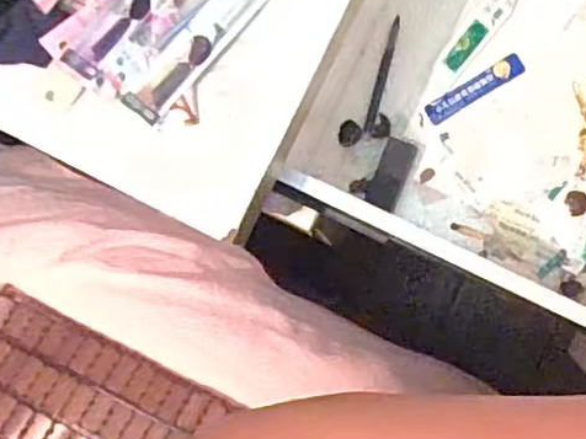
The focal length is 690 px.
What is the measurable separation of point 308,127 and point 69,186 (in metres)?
0.23

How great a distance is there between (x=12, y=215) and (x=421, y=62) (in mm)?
391

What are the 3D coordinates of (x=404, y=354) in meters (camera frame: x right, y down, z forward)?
(0.104, 0.125, 0.627)

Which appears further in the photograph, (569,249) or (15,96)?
(569,249)

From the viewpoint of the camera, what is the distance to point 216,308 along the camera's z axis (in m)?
0.59

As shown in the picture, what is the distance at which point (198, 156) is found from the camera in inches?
19.05

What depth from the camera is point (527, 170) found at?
593 millimetres

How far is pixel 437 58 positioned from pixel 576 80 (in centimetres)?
12.8

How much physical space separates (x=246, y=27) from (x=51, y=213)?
291 millimetres

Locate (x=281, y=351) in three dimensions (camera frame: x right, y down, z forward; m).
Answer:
(-0.007, 0.108, 0.575)

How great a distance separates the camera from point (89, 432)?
0.56m

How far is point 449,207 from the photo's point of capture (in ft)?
2.00

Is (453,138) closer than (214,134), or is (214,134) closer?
(214,134)

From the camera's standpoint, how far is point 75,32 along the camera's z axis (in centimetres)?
48.5

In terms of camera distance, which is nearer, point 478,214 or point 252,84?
point 252,84

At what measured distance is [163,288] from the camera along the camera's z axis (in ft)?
1.98

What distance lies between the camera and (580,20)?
58.5 centimetres

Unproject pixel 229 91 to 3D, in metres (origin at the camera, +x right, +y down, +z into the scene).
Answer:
(-0.041, -0.087, 0.480)

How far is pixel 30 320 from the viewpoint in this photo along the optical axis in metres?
0.60

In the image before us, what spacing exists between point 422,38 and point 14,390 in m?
0.45

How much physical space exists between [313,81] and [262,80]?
34mm
